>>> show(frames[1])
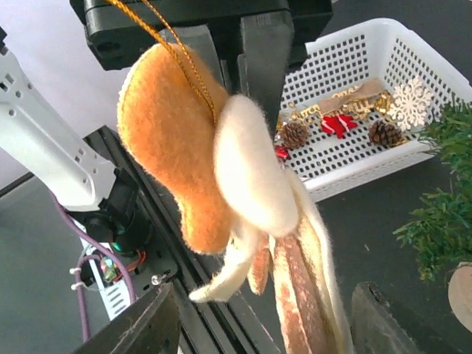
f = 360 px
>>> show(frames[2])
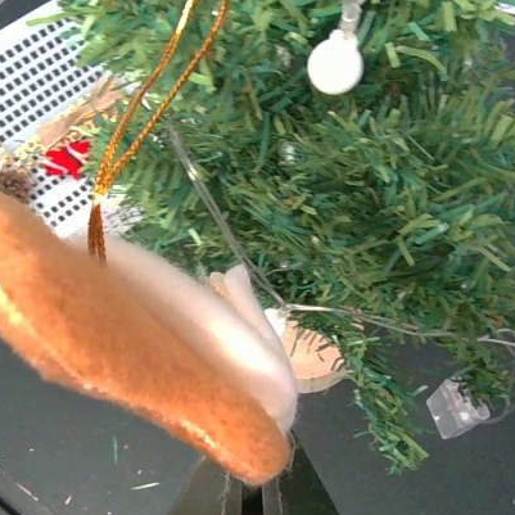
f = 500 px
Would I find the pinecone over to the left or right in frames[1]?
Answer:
right
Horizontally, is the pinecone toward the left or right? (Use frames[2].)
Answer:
left
